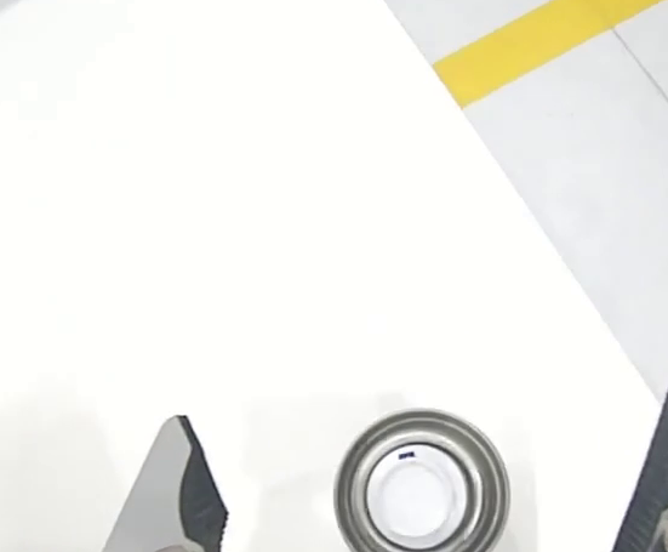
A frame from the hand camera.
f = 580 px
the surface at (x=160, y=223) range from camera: 28.6 cm
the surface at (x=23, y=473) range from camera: 26.4 cm
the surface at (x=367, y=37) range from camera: 29.6 cm
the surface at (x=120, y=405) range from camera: 26.4 cm
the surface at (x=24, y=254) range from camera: 29.6 cm
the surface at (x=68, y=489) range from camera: 25.8 cm
